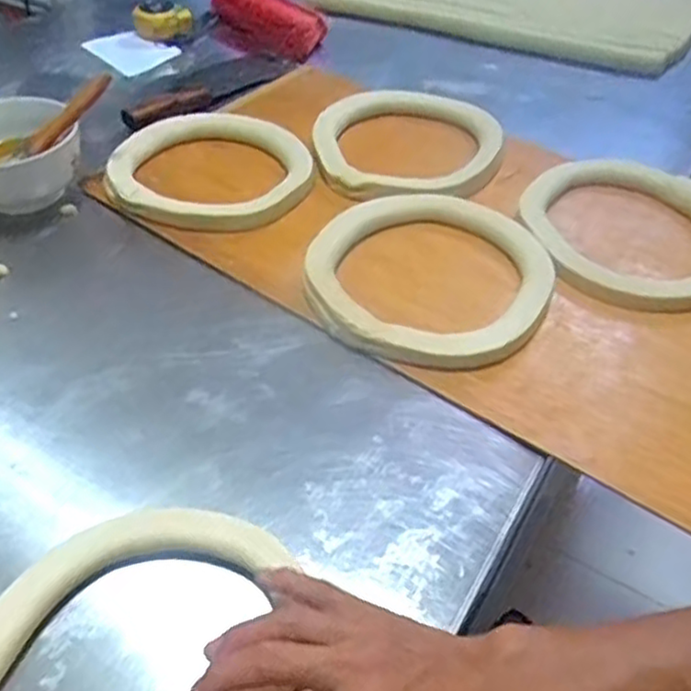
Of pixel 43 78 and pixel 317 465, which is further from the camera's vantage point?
pixel 43 78

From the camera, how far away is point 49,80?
3.483 ft

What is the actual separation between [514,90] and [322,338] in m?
0.598

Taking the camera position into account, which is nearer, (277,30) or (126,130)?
(126,130)

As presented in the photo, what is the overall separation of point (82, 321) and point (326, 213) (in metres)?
0.286

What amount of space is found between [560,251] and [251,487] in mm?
379

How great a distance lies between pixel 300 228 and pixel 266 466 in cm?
32.0

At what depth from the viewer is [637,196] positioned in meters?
0.776

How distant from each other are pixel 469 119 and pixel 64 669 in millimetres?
739

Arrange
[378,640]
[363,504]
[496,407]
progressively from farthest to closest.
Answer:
1. [496,407]
2. [363,504]
3. [378,640]

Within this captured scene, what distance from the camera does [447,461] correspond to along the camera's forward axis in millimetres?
538

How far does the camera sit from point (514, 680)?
1.220ft

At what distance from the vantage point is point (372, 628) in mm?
381

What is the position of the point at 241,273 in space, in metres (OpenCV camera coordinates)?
(-0.105, -0.073, 0.712)

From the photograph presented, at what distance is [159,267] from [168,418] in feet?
0.682

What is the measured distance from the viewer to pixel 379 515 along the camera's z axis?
1.660 ft

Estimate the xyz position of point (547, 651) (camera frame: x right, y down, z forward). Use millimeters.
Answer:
(110, 168, 385)

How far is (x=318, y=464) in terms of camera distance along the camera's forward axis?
1.783 ft

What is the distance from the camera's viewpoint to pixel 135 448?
555 millimetres

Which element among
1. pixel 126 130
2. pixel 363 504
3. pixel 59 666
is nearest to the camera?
pixel 59 666

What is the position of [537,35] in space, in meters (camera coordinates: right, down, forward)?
(0.312, -0.506, 1.148)

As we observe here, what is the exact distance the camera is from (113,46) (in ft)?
3.575

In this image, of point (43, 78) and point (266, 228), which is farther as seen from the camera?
point (43, 78)
